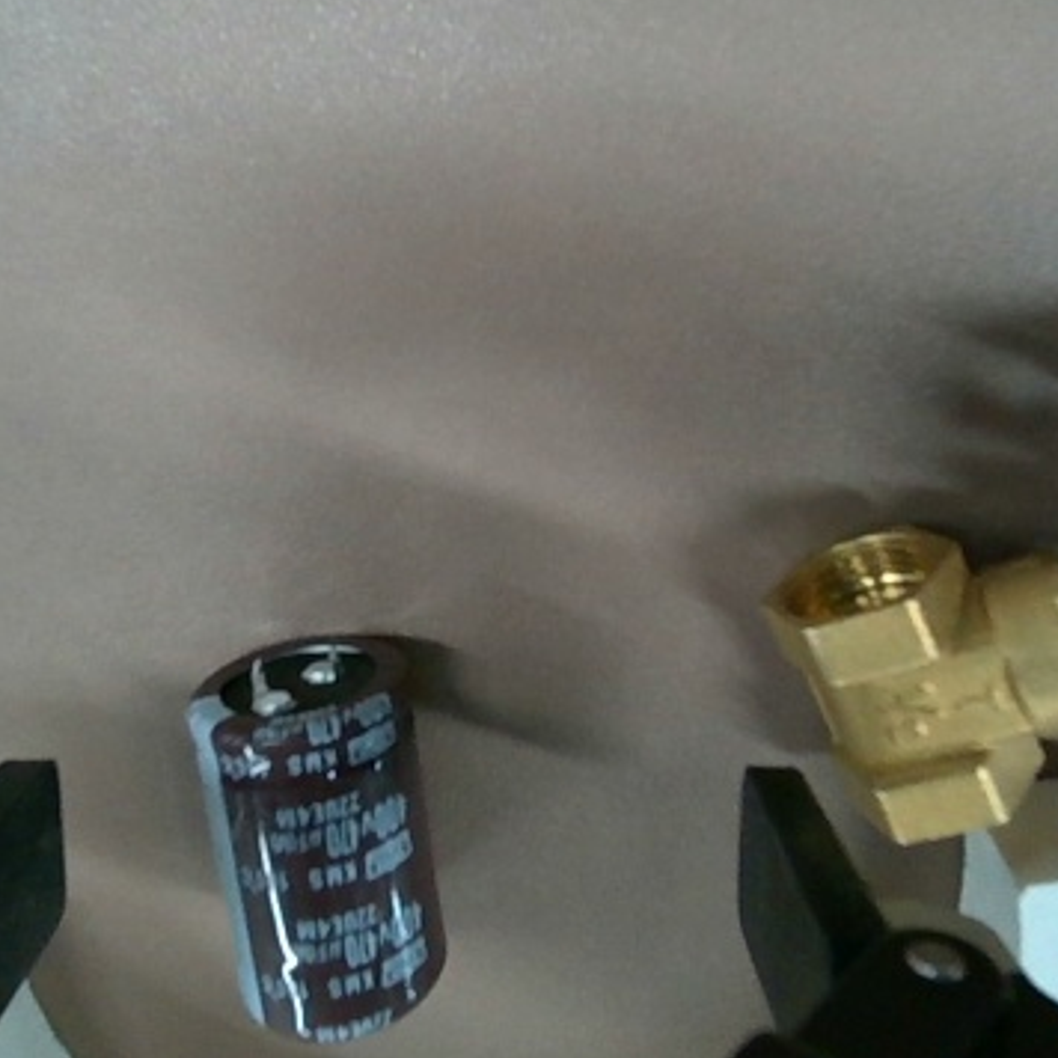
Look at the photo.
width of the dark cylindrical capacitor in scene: 28 millimeters.
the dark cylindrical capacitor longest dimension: 53 millimeters.
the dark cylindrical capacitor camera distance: 147 millimeters.
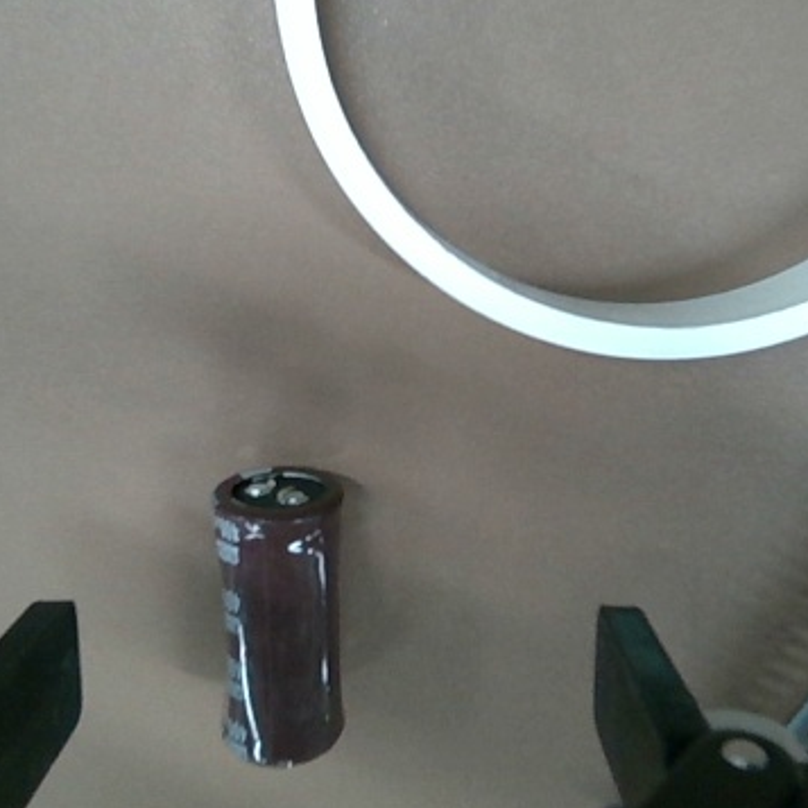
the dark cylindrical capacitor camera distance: 190 millimeters.
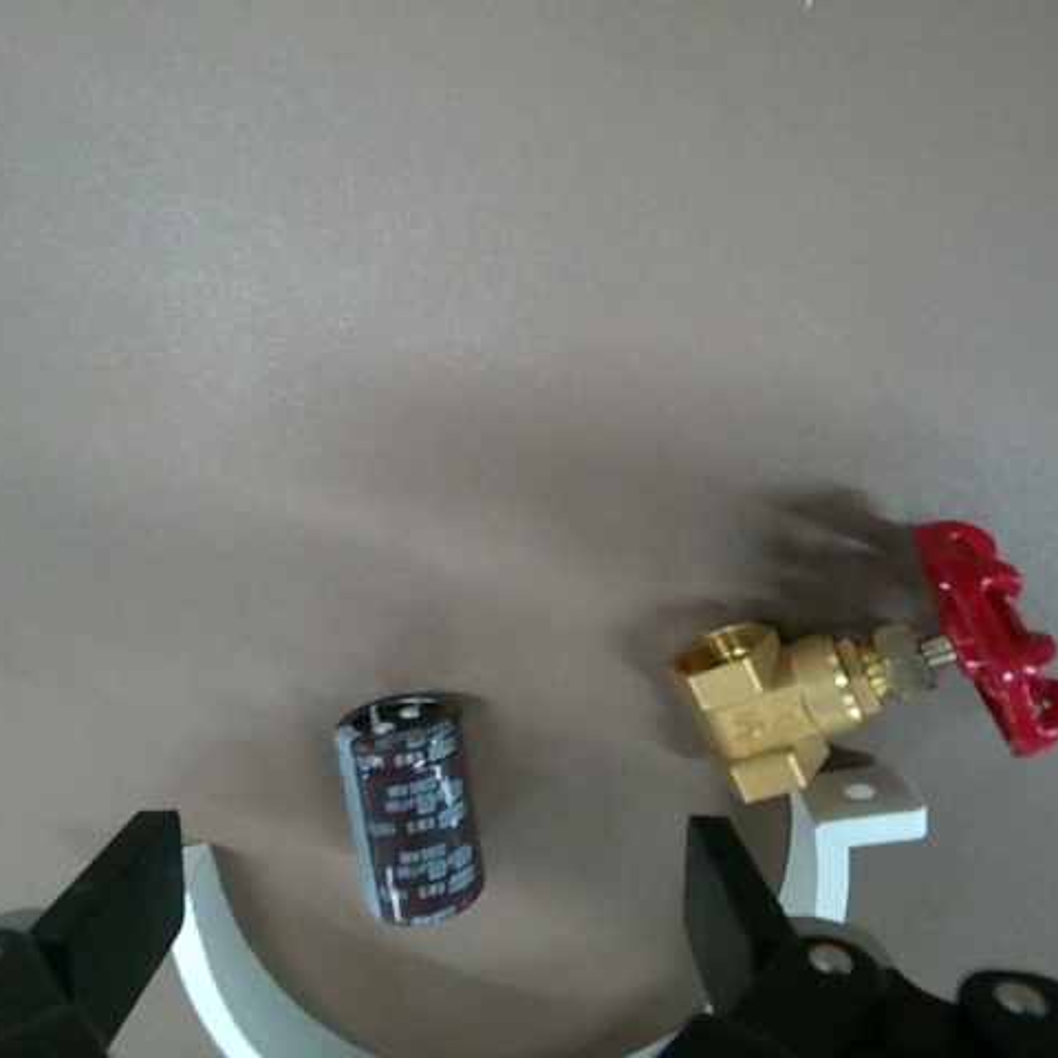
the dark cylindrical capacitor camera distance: 189 millimeters.
